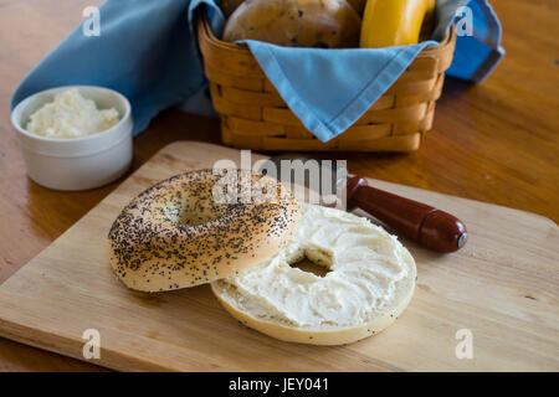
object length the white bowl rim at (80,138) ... 3.5 inches
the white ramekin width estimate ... 3.2 inches
